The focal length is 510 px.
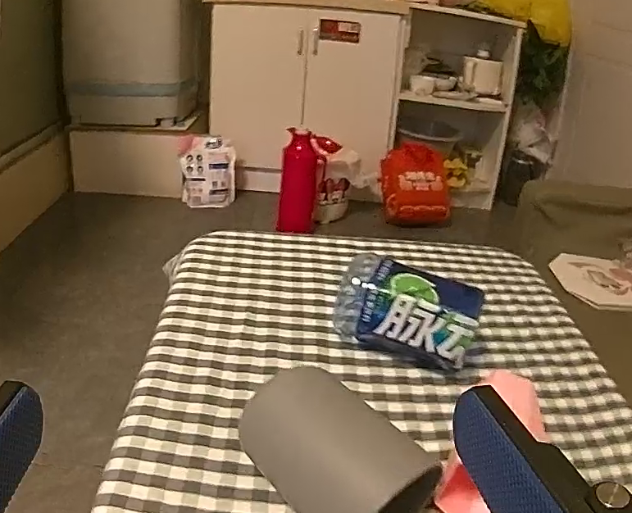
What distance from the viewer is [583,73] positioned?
6.030 ft

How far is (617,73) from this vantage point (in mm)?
1564

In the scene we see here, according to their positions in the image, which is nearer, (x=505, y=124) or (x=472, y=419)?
(x=472, y=419)

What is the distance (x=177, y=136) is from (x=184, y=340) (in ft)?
5.071

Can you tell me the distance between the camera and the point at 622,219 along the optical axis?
1041mm

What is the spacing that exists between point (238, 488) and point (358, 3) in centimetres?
176.4

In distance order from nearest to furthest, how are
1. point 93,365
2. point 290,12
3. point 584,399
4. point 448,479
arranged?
point 448,479
point 584,399
point 93,365
point 290,12

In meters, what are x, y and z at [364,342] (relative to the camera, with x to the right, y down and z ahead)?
(0.040, 0.070, 0.403)

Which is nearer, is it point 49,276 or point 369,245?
point 369,245

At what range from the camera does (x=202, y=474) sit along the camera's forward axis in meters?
0.282

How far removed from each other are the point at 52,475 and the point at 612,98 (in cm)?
208.4

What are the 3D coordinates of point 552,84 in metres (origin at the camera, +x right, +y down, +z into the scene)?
(1.055, -0.727, 1.939)

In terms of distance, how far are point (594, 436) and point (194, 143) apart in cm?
170.0

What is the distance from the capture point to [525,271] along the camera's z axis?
54.9 centimetres

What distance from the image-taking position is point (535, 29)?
179.6 cm

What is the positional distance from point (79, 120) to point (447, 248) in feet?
5.496

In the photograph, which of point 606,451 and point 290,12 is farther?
point 290,12

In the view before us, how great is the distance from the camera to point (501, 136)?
6.534 ft

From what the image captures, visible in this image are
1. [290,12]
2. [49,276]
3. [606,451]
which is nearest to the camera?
[606,451]

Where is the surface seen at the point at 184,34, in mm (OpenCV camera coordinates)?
(-462, -817, 1674)

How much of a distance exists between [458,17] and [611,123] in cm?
73.3

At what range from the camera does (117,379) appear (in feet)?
3.371

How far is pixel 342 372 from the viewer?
0.383m
